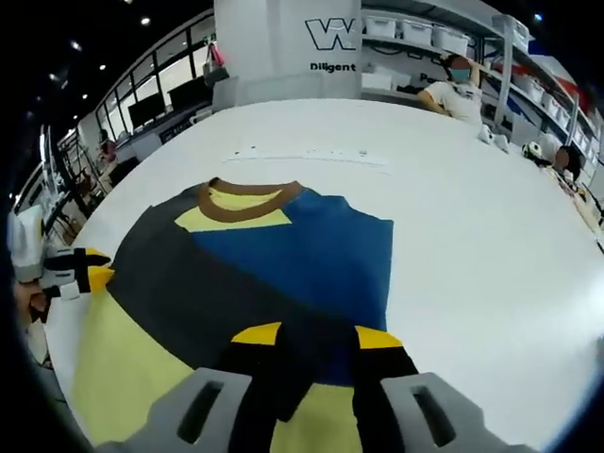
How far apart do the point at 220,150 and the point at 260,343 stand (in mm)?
405

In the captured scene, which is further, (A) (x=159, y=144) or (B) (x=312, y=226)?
(A) (x=159, y=144)

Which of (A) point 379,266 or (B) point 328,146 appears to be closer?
(A) point 379,266

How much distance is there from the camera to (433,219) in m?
0.192

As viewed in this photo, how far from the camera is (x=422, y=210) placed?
0.660 ft

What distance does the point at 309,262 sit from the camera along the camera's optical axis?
0.159 metres

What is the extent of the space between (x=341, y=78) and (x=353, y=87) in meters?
0.182

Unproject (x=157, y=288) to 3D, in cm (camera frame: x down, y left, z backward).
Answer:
(5.1, 15.4, -14.6)

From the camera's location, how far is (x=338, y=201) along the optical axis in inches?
8.05

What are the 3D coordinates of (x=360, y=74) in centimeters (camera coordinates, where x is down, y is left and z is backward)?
(-143.9, -41.6, -129.1)

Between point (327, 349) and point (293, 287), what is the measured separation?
5.4 cm

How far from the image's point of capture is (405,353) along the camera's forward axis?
0.072 m

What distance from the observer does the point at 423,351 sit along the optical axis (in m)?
0.108

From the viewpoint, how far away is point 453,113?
98.2 cm

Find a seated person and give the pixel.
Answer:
(458, 94)

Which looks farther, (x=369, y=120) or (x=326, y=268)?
(x=369, y=120)

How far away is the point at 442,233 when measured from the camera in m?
0.177

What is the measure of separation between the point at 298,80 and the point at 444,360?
107.3cm
